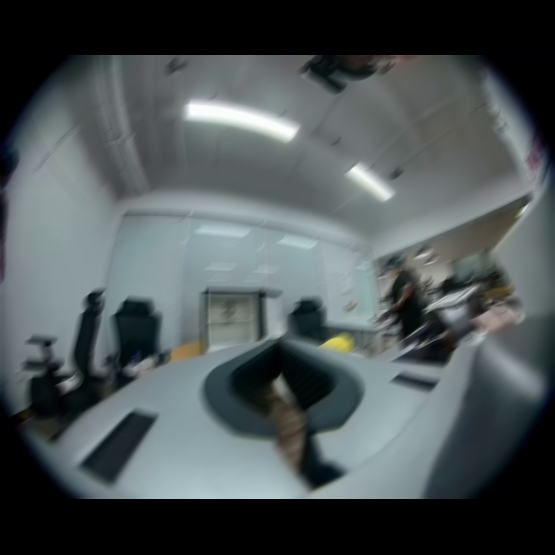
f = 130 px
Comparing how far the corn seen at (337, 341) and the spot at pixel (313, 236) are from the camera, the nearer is the corn seen at (337, 341).
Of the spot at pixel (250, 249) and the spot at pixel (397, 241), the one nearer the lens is the spot at pixel (250, 249).
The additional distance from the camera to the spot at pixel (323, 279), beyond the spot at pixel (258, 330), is 1.28 meters.
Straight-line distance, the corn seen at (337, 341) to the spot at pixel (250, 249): 1.73 meters.
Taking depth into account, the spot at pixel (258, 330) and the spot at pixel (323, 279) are 1.63 meters apart.
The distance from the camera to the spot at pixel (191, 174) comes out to 1.65 meters.
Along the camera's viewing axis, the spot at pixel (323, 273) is 2.23 meters out.
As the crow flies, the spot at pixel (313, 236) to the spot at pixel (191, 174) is 2.47 meters.
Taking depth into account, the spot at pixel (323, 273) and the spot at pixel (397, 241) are 2.60 meters apart.
